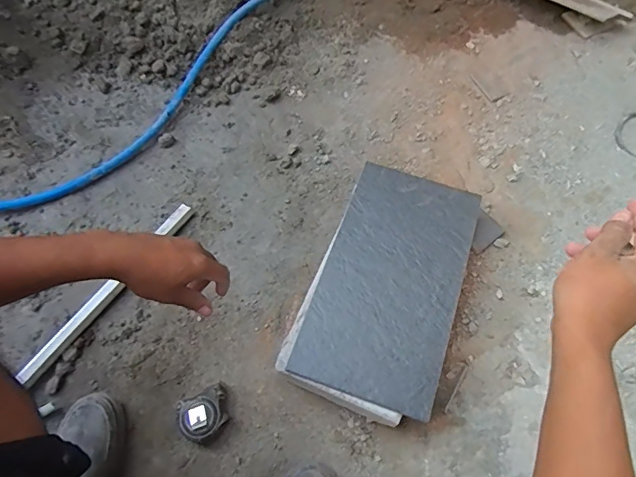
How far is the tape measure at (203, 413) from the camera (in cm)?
73.0
